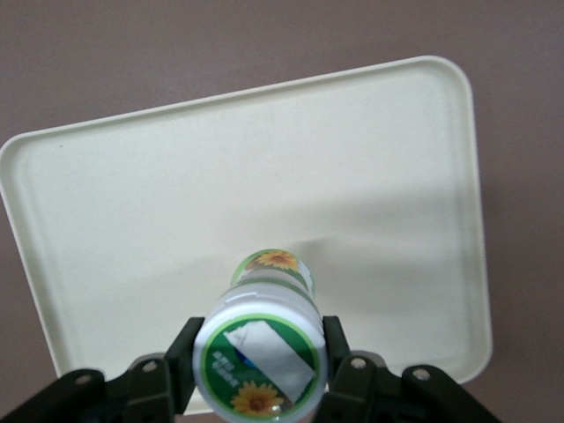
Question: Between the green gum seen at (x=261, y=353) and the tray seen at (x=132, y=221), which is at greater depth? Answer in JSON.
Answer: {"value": "tray"}

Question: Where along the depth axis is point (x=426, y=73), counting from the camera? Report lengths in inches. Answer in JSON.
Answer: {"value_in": 10.1}

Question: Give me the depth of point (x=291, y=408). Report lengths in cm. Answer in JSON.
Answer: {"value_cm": 13.0}

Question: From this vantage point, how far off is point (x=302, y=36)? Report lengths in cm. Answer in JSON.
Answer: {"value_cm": 25.9}

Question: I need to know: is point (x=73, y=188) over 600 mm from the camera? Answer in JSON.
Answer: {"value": false}

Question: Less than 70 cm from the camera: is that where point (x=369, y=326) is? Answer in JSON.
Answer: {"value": true}

